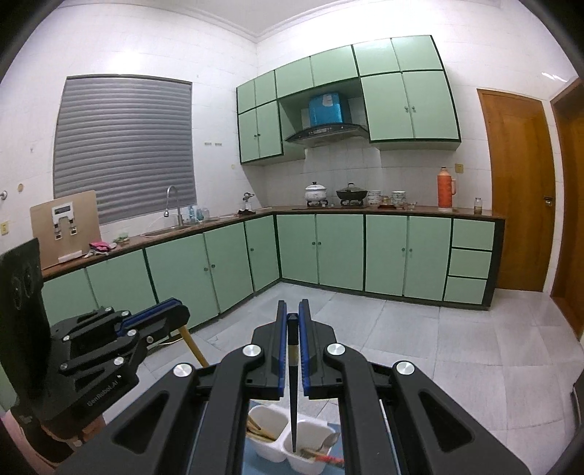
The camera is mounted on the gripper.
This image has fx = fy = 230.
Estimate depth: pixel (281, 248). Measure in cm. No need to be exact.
It's 240cm away.
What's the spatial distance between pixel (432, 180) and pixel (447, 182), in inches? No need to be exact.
Best guess: 20in.
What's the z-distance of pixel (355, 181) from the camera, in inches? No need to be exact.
Looks like 91in.
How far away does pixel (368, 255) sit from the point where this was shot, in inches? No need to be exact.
Its depth is about 74in.
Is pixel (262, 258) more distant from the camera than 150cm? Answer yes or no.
Yes
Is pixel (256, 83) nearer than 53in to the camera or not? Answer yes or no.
No
